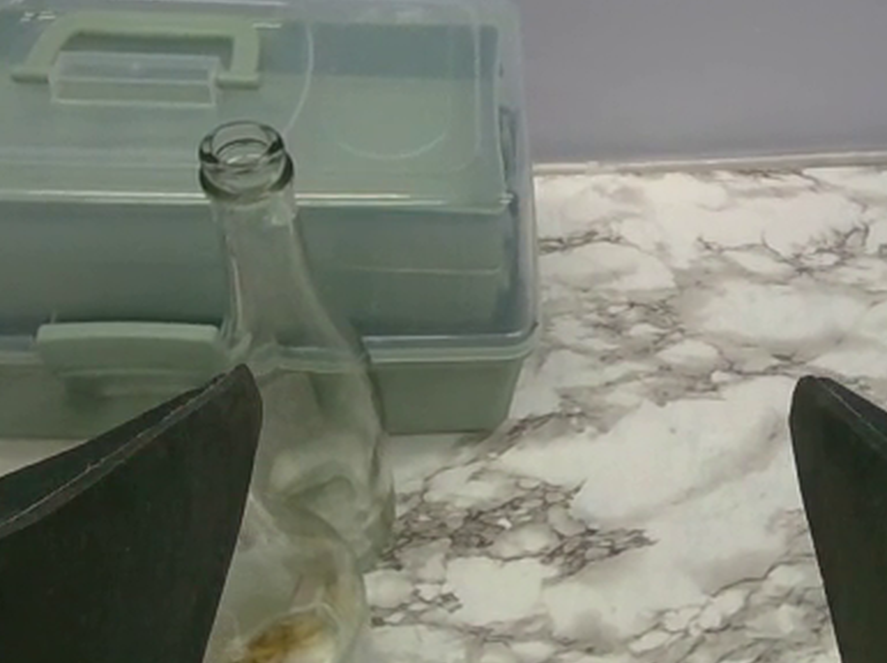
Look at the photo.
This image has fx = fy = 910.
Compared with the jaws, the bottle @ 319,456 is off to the left.
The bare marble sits 407 millimetres from the gripper's fingertips.
